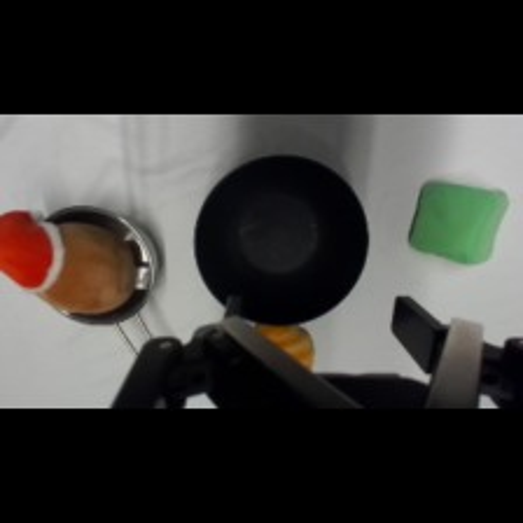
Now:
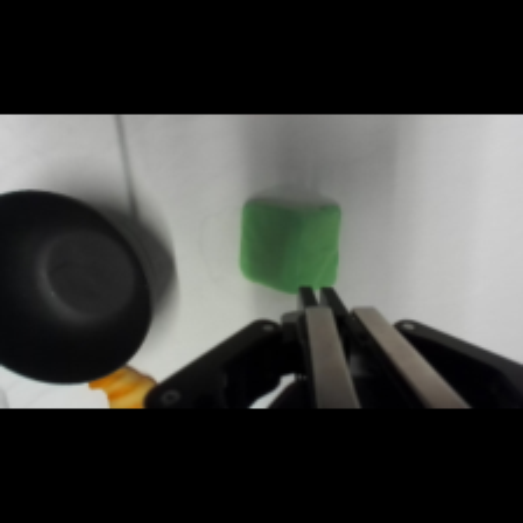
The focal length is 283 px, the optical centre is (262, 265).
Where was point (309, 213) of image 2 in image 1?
[495, 198]
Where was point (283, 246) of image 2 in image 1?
[466, 223]
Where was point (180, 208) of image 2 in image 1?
[368, 185]
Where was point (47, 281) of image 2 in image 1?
[242, 237]
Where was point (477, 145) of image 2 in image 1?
out of view
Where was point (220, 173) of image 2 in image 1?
[408, 158]
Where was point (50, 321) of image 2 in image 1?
[242, 271]
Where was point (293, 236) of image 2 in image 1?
[477, 216]
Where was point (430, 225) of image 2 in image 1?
out of view
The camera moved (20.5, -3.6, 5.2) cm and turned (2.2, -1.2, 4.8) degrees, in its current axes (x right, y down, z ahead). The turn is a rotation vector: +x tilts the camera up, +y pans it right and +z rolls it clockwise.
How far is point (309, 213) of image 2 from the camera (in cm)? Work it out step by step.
Match in image 1: (495, 198)
Lens distortion: small
With the camera's turn undone = (495, 198) rotated by (-2.2, 1.2, -4.8) degrees = (497, 189)
Shift in x = 497 − 309 = 188 px
Pixels from centre = 497 − 262 = 235 px
Depth = (focal length × move right − pixels from centre × move ahead) / shift = (283 × 20.5 − 235 × 5.2) / 188 = (5801.5 − 1222) / 188 = 4579.5 / 188 = 24.4 cm
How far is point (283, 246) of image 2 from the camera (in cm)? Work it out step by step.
Match in image 1: (466, 223)
Lens distortion: small
With the camera's turn undone = (466, 223) rotated by (-2.2, 1.2, -4.8) degrees = (470, 216)
Shift in x = 470 − 283 = 187 px
Pixels from centre = 470 − 262 = 208 px
Depth = (focal length × move right − pixels from centre × move ahead) / shift = (283 × 20.5 − 208 × 5.2) / 187 = (5801.5 − 1081.6) / 187 = 4719.9 / 187 = 25.2 cm
